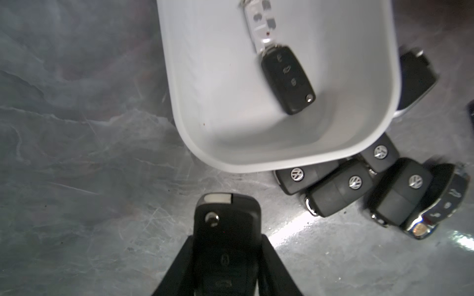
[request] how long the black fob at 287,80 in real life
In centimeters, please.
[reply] About 6.8 cm.
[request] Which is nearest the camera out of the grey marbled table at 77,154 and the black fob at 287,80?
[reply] The black fob.
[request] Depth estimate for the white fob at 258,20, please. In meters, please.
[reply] About 0.180 m.
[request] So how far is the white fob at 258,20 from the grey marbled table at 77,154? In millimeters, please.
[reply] About 248 mm.
